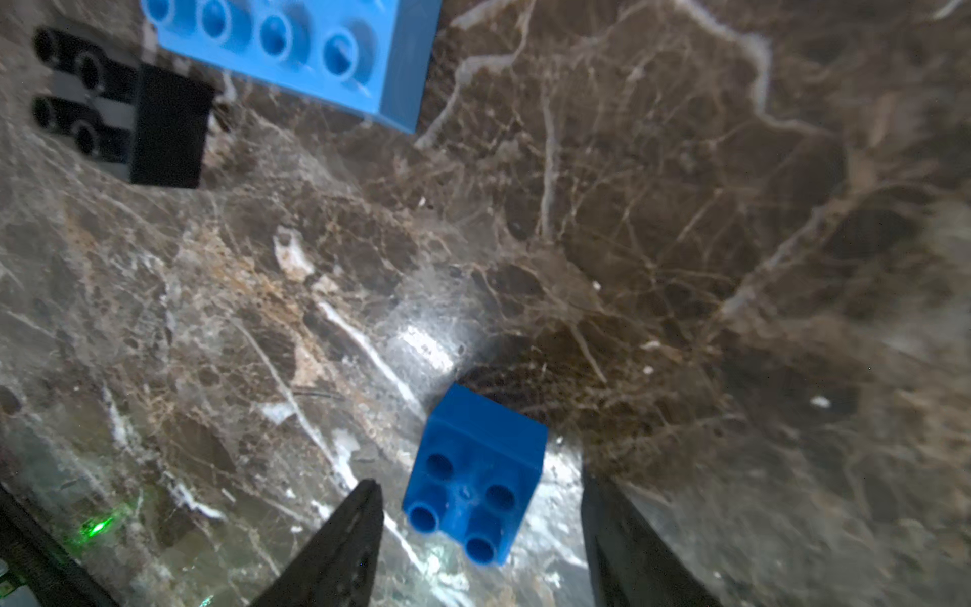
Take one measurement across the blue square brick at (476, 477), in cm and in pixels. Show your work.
True size ≈ 3.0 cm
Edges: (417, 453), (529, 500)
Size in pixels = √((529 - 417)² + (500 - 453)²) = 121 px
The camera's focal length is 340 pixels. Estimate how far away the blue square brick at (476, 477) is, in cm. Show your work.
Distance = focal length × true size / size in pixels = 340 × 3.0 / 121 = 8.4 cm
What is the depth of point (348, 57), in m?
0.074
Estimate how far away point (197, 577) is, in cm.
16.3
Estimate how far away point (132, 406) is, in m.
0.148
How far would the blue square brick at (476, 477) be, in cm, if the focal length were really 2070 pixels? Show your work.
Distance = focal length × true size / size in pixels = 2070 × 3.0 / 121 = 51.3 cm
